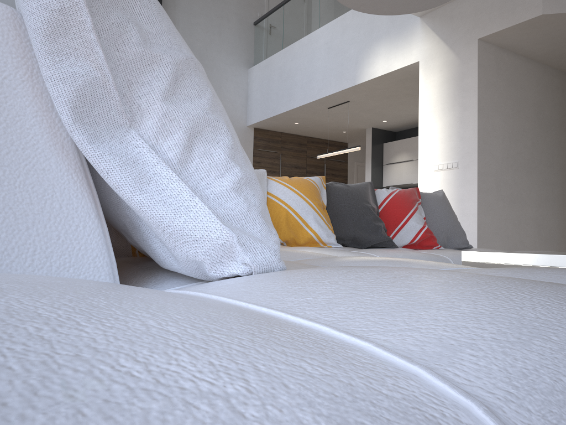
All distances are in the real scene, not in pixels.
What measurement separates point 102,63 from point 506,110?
17.3 ft

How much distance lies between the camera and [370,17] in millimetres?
6221

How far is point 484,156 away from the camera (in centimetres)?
485

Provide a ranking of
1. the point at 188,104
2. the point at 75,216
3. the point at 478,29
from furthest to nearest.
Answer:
the point at 478,29 > the point at 188,104 > the point at 75,216

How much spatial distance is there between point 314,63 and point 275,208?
523cm

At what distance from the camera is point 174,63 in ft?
1.90

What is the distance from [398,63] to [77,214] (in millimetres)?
5715

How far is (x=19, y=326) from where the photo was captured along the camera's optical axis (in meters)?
0.18

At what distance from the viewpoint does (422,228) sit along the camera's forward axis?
9.51ft

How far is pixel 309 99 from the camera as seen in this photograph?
23.8 ft

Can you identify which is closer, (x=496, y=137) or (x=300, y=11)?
(x=496, y=137)

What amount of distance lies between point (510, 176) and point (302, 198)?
3.43 m

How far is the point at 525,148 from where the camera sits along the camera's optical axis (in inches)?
206

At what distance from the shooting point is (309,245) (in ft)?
8.11

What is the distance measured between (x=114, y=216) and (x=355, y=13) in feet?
21.3

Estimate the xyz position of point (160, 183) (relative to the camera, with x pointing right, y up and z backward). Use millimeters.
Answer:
(-137, 33, -550)

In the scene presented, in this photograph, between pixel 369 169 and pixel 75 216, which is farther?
pixel 369 169

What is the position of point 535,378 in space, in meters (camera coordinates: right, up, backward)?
(0.11, -0.07, -0.21)

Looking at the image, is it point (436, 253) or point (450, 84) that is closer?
point (436, 253)

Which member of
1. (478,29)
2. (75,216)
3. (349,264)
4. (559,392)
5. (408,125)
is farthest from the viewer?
(408,125)

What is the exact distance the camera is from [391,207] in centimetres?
291

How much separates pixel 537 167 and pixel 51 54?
5.73 metres

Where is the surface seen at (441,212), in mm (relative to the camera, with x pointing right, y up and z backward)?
(1025, -2, -3173)
